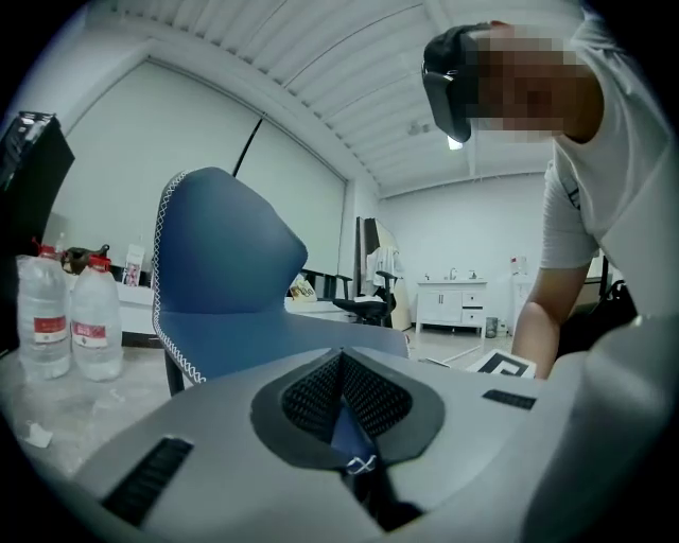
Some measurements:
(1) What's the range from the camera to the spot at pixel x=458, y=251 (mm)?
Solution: about 2490 millimeters
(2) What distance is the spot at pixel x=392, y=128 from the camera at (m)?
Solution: about 1.912 meters
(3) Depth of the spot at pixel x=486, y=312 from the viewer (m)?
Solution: about 1.782 meters
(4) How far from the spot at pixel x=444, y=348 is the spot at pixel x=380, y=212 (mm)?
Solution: about 3012 millimeters
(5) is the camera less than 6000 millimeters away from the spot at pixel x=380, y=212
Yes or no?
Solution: yes
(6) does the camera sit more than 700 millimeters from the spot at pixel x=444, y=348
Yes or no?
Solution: yes
